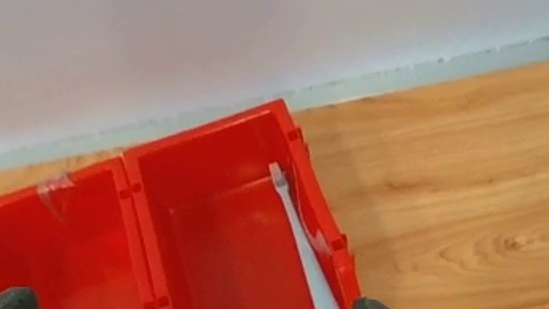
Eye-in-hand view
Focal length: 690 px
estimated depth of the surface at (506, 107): 552 mm
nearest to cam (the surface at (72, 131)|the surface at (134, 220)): the surface at (134, 220)
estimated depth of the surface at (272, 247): 509 mm
